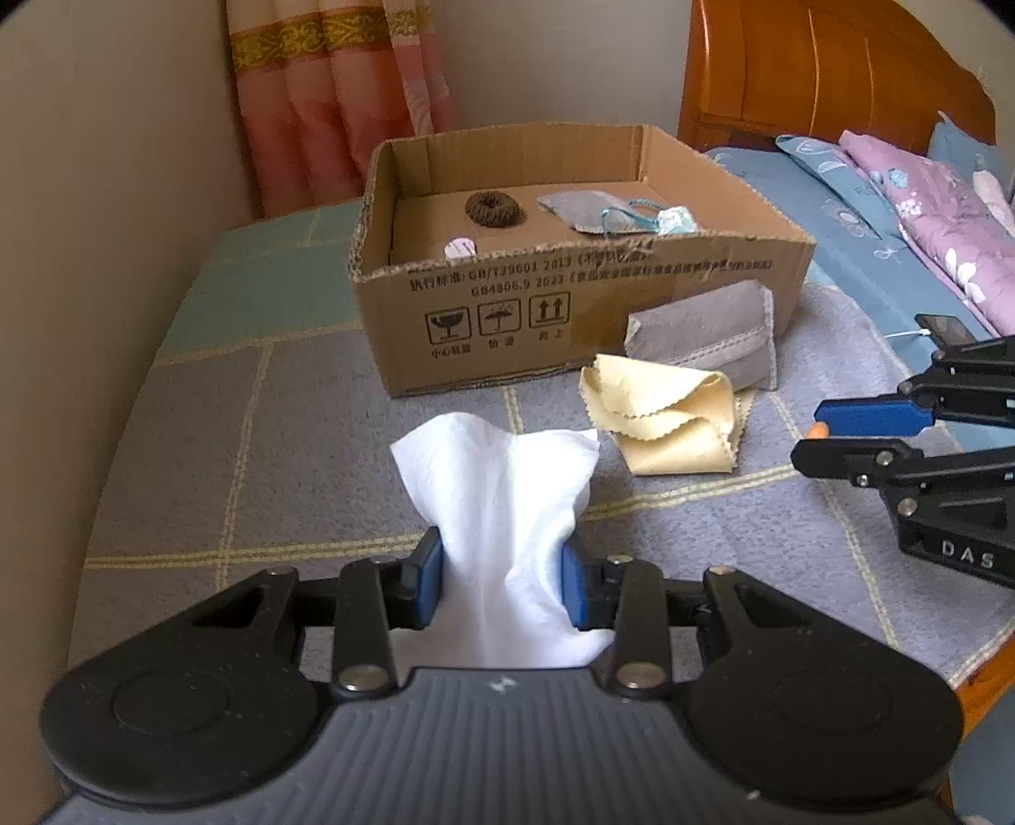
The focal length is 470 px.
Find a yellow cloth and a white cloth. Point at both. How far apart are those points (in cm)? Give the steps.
Yellow cloth: at (671, 419), depth ≈ 20.4 cm
White cloth: at (505, 499), depth ≈ 15.6 cm
Gap in the image plane ≈ 8.0 cm
Depth gap = 20.4 - 15.6 = 4.8 cm
Distance = sqrt(gap in the image plane^2 + depth gap^2) = sqrt(8.0^2 + 4.8^2) = 9.3 cm
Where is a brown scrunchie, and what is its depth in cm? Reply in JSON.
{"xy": [495, 210], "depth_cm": 33.2}
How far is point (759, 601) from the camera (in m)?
0.080
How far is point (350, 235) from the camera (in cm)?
37.1
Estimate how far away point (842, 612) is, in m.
0.163
